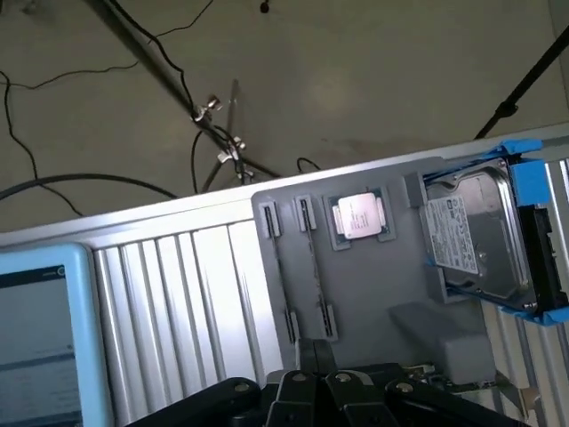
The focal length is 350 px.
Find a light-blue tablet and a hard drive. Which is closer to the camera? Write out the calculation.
Light-blue tablet: at (54, 384), depth ≈ 33.4 cm
Hard drive: at (471, 213), depth ≈ 25.6 cm
Compare the depths: 25.6 < 33.4
Closer to the camera: hard drive
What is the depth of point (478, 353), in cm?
22.2
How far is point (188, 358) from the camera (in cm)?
36.7
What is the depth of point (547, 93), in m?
1.224
